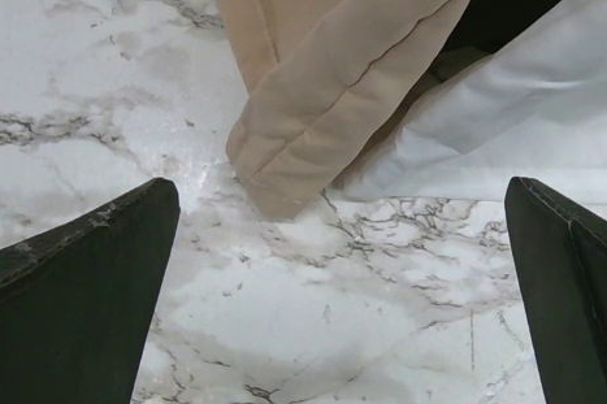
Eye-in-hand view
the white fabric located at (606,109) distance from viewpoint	353 millimetres
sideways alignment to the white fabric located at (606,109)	Right 156 millimetres
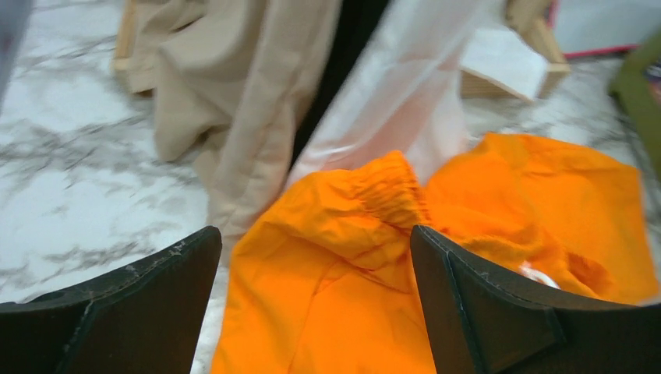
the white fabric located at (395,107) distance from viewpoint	240 millimetres
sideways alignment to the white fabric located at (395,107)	Right 52 millimetres
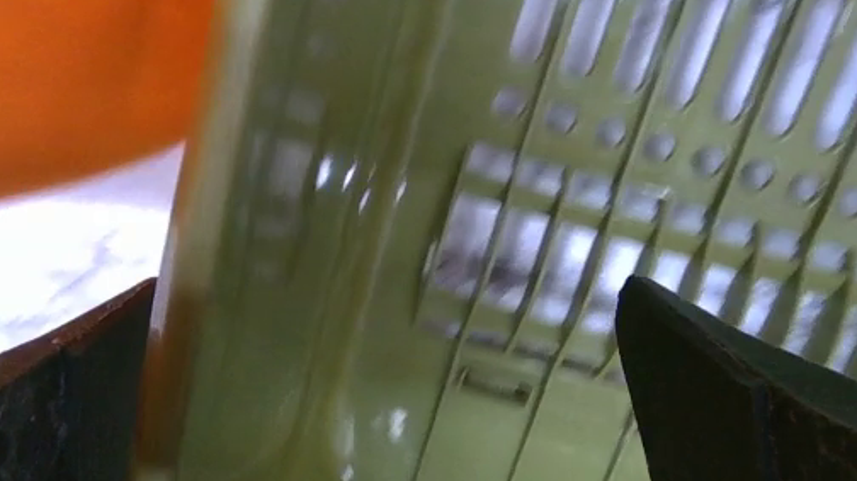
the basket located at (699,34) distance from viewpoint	217 millimetres
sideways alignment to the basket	Right 86 millimetres
